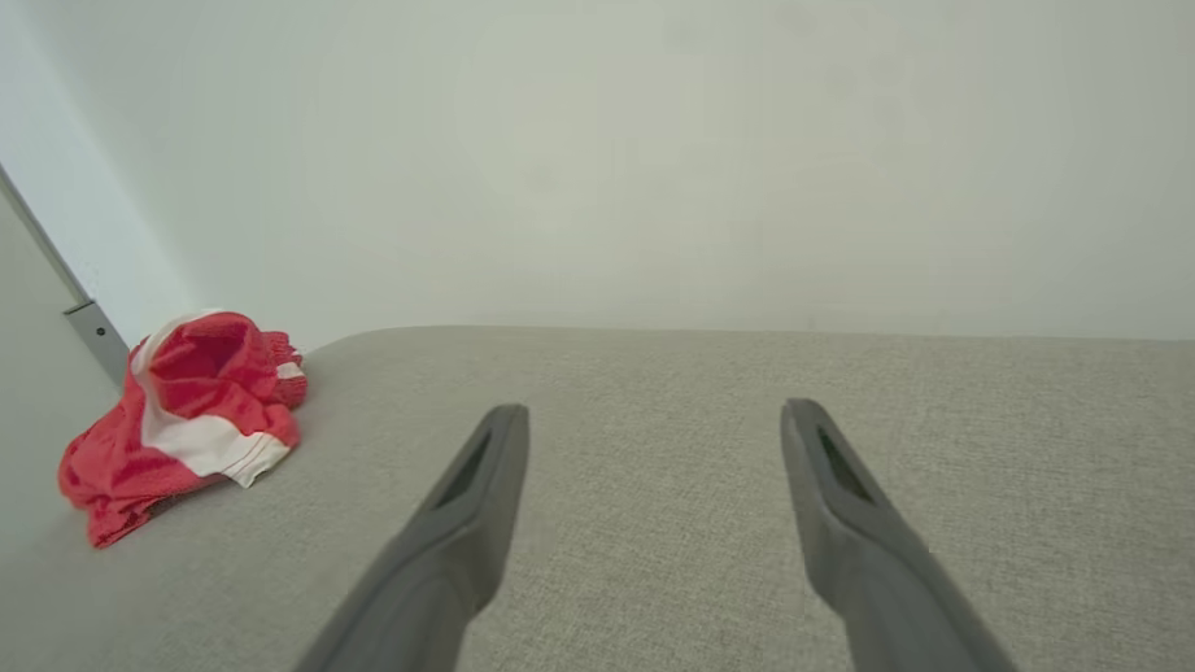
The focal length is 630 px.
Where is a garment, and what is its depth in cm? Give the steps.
Pixel: (181, 420)
Endpoints: (58, 468), (301, 366)
Size in pixels = sqrt((301 - 58)^2 + (468 - 366)^2) = 264 px
True size ≈ 17.4 cm
Distance from the camera = focal length * true size / size in pixels = 630 * 17.4 / 264 = 41.5 cm
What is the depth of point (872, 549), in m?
0.080
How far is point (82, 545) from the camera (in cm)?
36.9
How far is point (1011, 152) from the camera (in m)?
0.425
